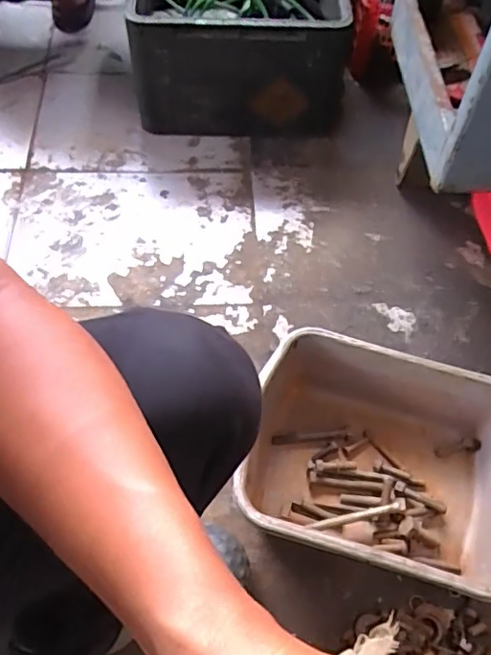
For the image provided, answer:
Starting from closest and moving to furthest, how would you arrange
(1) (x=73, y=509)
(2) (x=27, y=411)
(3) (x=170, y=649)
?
1. (3) (x=170, y=649)
2. (1) (x=73, y=509)
3. (2) (x=27, y=411)

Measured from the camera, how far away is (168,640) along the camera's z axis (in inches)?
7.32

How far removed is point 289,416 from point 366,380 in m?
0.114

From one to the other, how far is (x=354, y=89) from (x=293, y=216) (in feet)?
0.973

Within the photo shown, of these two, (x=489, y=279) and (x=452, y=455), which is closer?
(x=452, y=455)

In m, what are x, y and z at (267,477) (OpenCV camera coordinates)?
(0.029, 0.196, 0.716)

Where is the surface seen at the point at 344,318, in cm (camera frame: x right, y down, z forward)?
(15.0, -1.3, 84.3)

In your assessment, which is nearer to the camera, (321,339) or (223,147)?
(321,339)

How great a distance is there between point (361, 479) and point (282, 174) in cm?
54.5

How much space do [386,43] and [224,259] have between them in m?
0.529

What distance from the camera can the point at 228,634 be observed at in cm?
18.6

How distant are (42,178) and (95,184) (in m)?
0.085

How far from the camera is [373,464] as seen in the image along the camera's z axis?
71.7 cm

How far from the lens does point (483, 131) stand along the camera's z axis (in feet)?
2.141

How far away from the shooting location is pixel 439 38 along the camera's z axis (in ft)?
3.024

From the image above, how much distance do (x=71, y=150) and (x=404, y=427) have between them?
2.320 feet

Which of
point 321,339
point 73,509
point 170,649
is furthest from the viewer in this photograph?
point 321,339

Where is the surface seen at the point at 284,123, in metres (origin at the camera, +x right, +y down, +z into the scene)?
(0.068, -0.349, 0.967)

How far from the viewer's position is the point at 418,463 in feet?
2.376

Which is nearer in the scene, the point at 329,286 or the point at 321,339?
the point at 321,339

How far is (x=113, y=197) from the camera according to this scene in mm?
937

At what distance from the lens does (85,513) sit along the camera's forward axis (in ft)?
0.716

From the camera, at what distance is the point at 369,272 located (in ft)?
2.898
